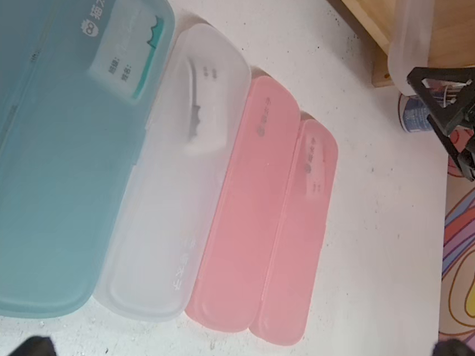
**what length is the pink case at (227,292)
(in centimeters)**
Around 21.7 cm

